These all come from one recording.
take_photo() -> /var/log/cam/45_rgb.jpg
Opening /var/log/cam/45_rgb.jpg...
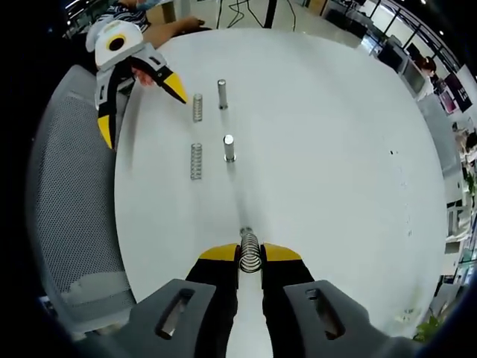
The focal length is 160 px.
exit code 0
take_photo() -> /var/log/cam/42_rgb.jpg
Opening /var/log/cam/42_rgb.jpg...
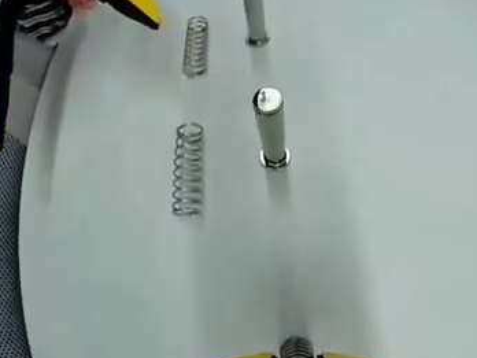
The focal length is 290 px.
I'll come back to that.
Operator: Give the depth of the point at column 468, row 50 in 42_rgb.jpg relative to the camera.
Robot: That's 17.1 cm.
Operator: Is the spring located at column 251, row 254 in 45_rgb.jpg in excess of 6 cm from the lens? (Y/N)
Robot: Y
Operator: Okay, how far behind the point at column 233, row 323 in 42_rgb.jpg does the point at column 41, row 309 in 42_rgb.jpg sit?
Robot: About 2.4 cm further away.
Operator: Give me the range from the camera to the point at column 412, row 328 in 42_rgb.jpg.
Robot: 11.5 cm, roughly.
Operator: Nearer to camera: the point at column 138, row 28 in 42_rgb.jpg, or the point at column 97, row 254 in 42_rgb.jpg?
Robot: The point at column 97, row 254 in 42_rgb.jpg is closer.
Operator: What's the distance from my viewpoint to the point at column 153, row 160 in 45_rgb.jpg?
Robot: 21.7 cm from the camera.
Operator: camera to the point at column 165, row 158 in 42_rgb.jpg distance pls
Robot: The point at column 165, row 158 in 42_rgb.jpg sits about 17.2 cm away.
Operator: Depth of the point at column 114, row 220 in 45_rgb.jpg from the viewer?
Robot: 21.0 cm from the camera.
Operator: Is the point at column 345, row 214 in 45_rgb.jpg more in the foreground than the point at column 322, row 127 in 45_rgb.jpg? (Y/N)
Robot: Y
